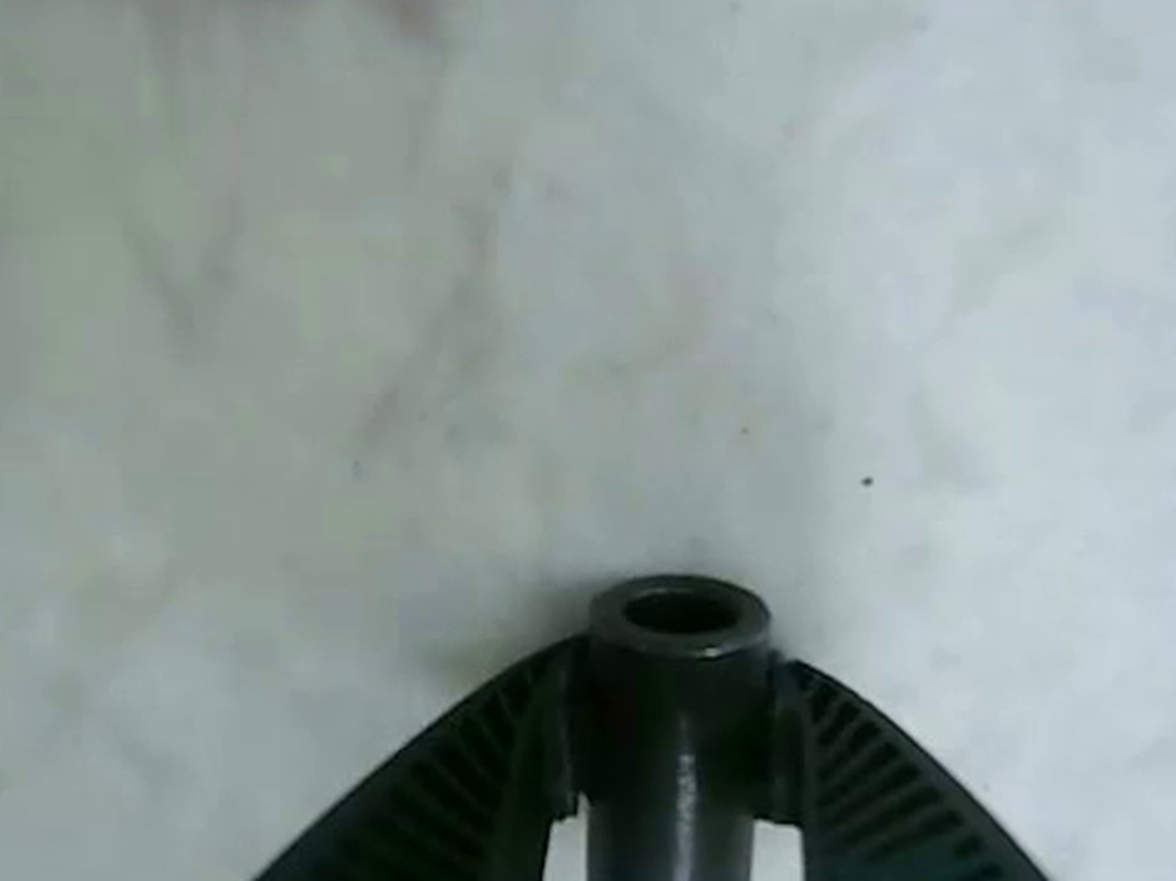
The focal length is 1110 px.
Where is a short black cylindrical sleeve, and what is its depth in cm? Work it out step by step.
Position in the image: (677, 810)
Edges: (585, 759), (766, 762)
Apparent size = sqrt((766 - 585)^2 + (762 - 759)^2) = 181 px
Actual size ≈ 1.9 cm
Depth = focal length * actual size / apparent size = 1110 * 1.9 / 181 = 11.7 cm
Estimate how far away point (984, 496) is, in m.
0.115
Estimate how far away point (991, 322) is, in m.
0.109
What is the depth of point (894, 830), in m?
0.094
